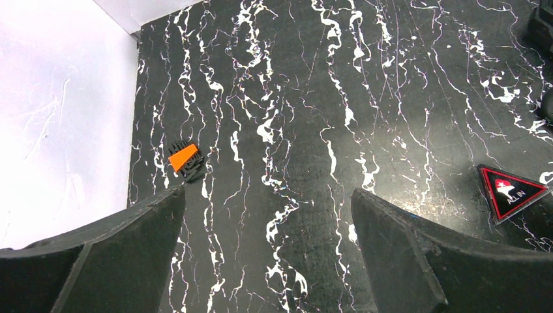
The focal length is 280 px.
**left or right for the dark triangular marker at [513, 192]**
right

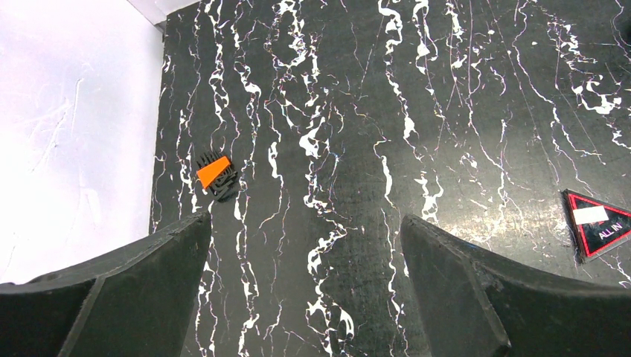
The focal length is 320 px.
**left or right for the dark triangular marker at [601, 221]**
right

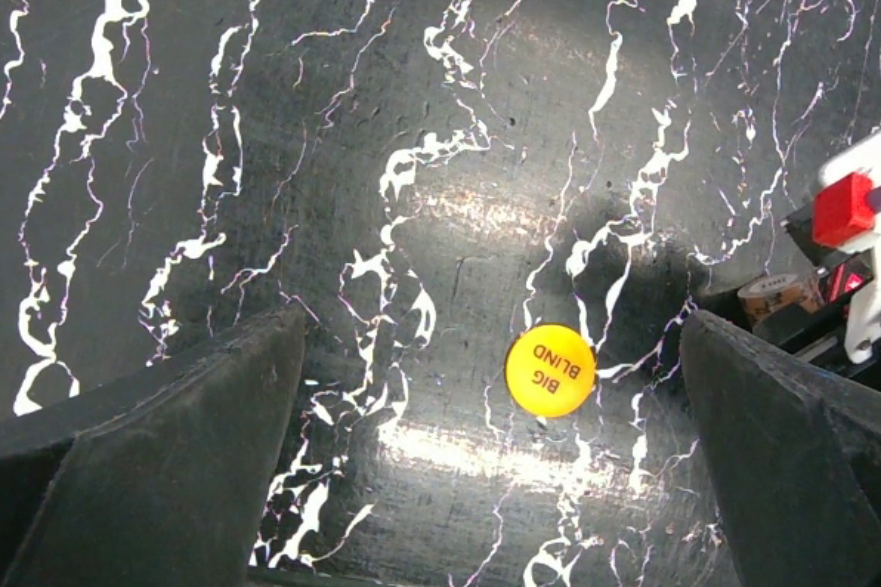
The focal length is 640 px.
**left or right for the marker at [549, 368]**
right

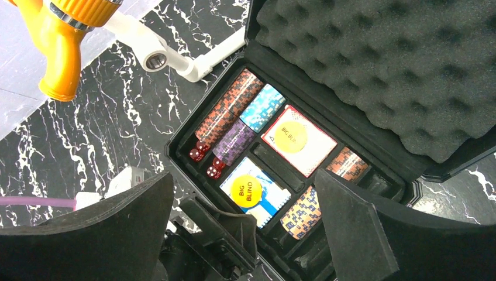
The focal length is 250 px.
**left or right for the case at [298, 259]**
right

